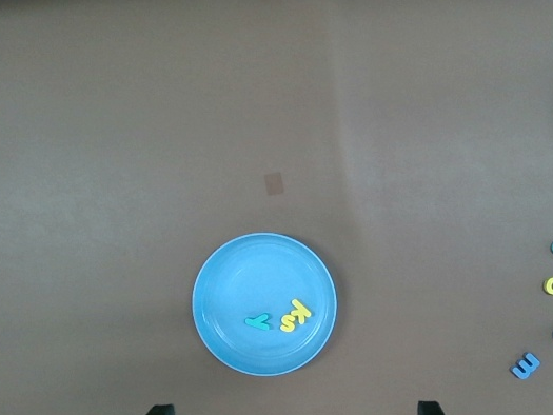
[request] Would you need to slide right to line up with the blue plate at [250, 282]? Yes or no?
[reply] no
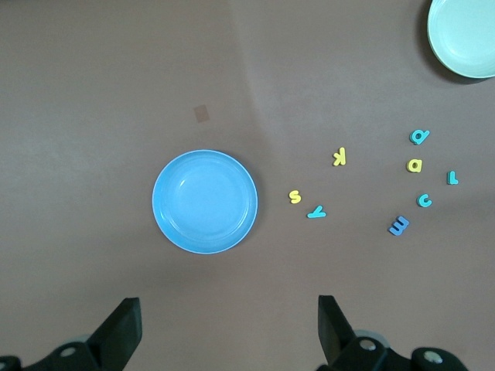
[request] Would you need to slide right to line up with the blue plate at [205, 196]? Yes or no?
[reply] no
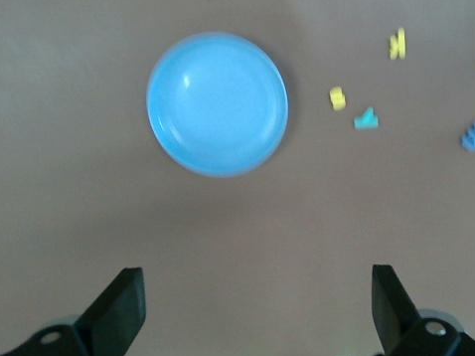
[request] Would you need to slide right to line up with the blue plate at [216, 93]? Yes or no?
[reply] no
